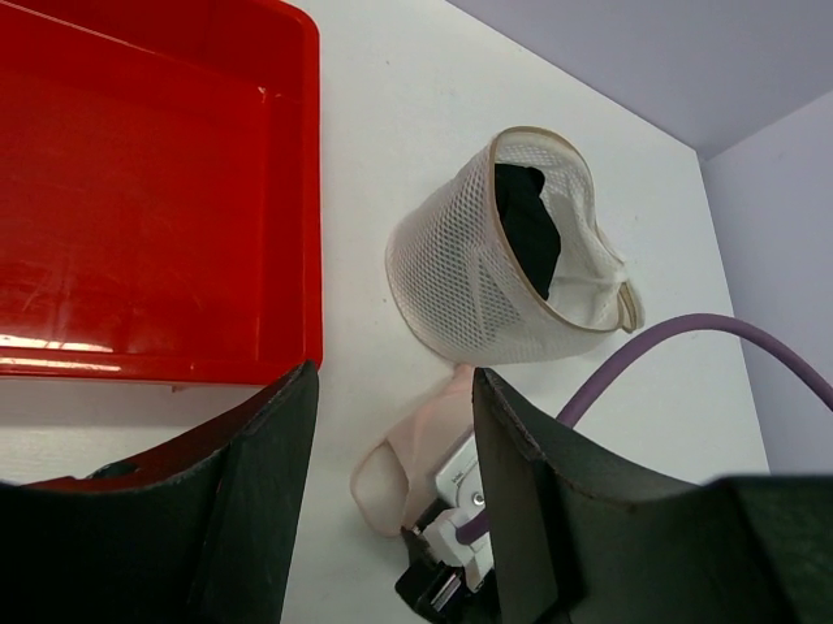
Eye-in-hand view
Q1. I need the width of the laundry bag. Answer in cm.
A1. about 18.3 cm

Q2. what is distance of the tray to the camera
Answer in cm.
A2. about 35.5 cm

